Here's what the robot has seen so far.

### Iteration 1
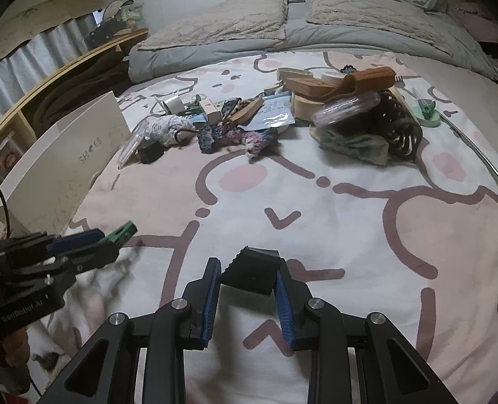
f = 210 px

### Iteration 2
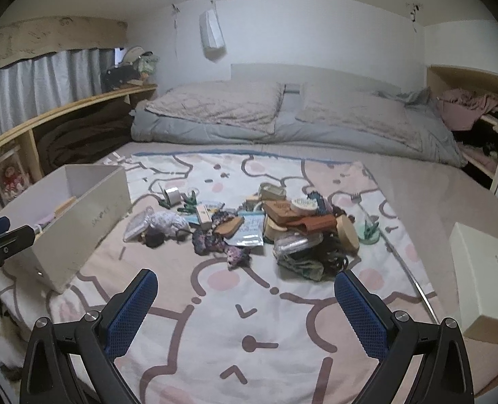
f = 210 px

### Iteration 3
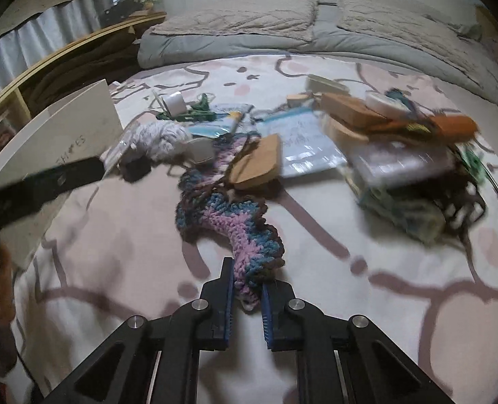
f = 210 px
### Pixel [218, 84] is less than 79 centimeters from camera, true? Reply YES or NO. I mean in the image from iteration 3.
YES

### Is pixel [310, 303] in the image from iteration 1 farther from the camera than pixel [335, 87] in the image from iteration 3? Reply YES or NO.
NO

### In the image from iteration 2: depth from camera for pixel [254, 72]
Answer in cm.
115.0

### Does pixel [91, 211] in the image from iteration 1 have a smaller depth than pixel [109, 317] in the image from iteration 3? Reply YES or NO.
NO

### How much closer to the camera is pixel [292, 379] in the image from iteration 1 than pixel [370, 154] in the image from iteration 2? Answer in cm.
74.6

